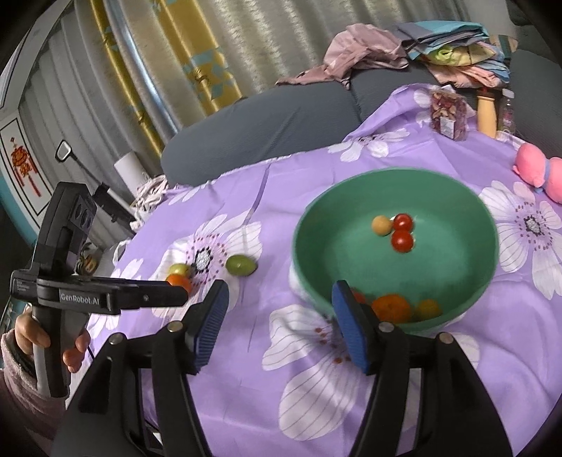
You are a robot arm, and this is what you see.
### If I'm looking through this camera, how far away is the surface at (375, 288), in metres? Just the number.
0.217

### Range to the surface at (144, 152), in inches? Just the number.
44.9

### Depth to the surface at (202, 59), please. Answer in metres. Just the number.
0.783

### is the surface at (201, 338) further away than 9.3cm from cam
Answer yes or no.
no

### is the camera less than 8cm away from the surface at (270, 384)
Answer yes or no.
no

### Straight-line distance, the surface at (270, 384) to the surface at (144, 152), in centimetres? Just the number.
148.2

